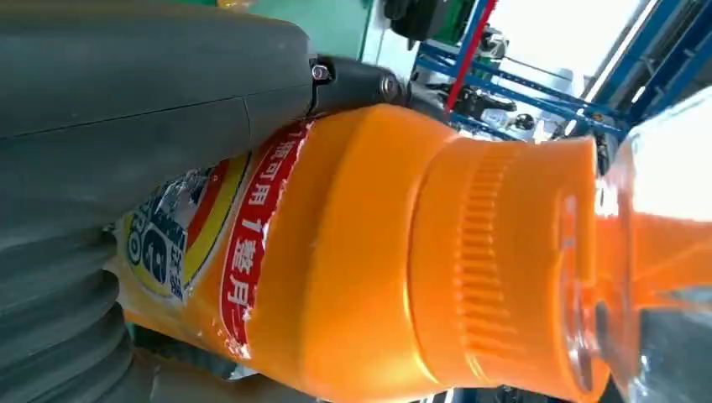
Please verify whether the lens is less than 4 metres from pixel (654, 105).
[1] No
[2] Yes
[2] Yes

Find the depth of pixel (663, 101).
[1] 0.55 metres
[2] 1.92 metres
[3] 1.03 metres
[2] 1.92 metres

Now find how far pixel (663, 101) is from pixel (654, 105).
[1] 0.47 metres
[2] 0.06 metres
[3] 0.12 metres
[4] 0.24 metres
[2] 0.06 metres

